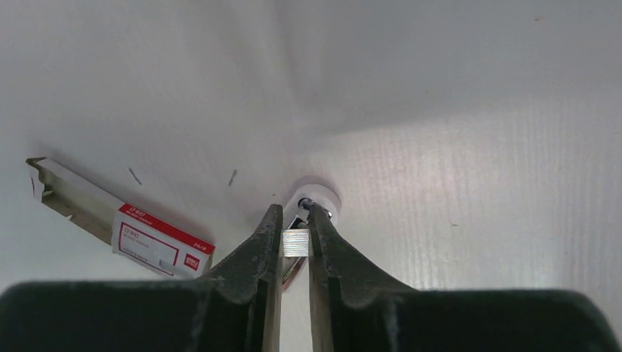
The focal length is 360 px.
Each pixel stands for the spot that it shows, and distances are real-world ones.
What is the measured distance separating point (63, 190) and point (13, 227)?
0.094m

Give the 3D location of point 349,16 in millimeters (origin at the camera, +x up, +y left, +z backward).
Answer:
(65, -16, -146)

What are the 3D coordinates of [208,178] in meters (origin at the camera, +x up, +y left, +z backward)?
(-0.002, 0.060, -0.210)

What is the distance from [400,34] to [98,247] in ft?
0.868

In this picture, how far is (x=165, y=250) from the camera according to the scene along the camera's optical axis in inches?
9.10

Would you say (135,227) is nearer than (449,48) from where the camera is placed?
No

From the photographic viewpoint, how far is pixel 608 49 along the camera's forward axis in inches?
5.07

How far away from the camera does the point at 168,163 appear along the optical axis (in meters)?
0.213

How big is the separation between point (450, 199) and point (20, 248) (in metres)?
0.354

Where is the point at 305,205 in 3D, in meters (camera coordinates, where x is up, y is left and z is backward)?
(-0.016, 0.003, -0.191)

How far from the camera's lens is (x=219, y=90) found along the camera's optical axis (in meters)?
0.180

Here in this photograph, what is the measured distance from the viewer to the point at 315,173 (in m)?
0.188

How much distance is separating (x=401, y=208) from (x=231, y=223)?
4.05 inches

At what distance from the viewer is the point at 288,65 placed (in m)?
0.164

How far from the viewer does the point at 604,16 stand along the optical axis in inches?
4.90

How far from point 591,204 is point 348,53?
122 millimetres

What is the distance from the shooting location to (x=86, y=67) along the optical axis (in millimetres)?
195

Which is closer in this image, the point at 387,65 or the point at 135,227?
the point at 387,65

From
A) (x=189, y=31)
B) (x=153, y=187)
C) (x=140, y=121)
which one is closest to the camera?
(x=189, y=31)

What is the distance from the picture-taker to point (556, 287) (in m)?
0.181

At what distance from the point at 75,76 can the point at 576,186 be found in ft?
0.849

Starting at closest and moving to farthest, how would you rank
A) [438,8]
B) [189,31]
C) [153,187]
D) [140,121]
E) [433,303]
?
[433,303]
[438,8]
[189,31]
[140,121]
[153,187]

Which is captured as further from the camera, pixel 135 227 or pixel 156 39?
pixel 135 227
